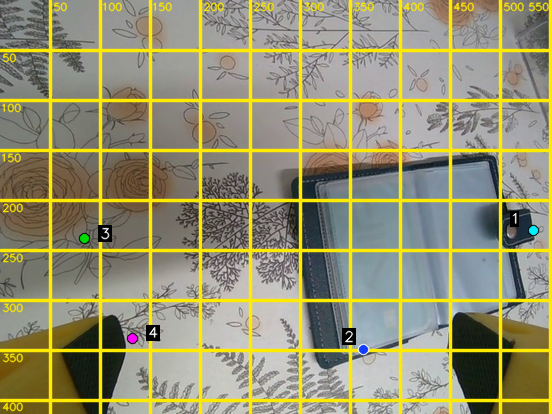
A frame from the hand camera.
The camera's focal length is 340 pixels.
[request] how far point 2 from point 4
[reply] 0.118 m
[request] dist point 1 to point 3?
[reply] 0.269 m
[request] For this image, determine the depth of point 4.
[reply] 0.155 m
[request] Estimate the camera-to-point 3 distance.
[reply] 0.153 m
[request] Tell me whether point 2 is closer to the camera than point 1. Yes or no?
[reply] Yes
